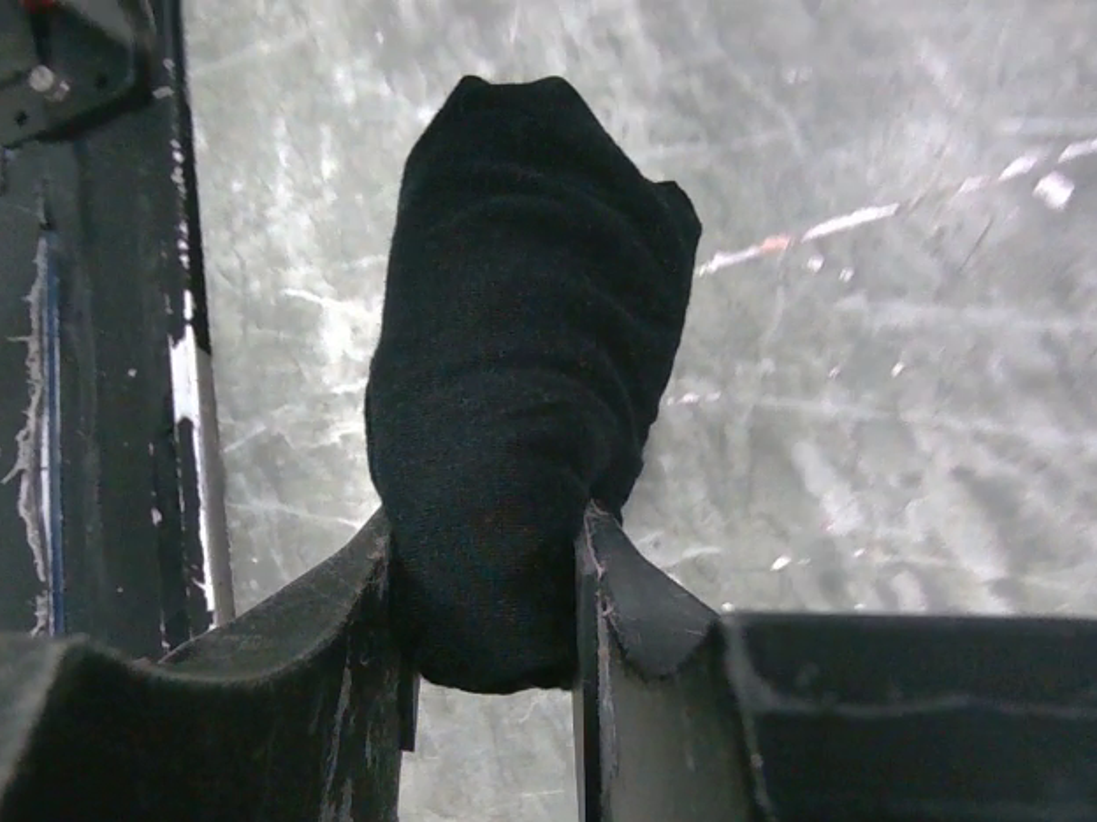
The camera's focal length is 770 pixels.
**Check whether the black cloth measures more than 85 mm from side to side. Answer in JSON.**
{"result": false}

